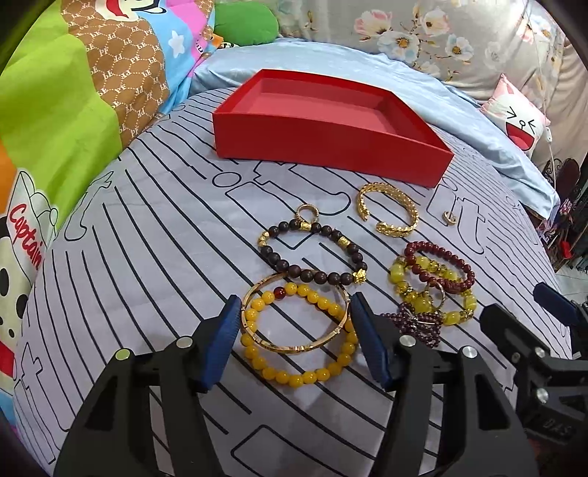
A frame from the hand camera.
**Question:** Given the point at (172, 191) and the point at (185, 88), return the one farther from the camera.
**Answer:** Looks like the point at (185, 88).

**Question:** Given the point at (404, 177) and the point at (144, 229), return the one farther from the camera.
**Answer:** Looks like the point at (404, 177).

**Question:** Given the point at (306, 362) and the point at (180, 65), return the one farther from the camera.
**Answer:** Looks like the point at (180, 65).

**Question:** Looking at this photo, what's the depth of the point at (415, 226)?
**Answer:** Approximately 17.6 cm.

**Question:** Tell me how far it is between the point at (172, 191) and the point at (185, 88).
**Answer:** My estimate is 32.9 cm.

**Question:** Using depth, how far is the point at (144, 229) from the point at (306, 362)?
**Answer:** Around 15.0 cm, point to point.

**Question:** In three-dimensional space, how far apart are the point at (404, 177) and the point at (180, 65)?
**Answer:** Close to 44.5 cm.

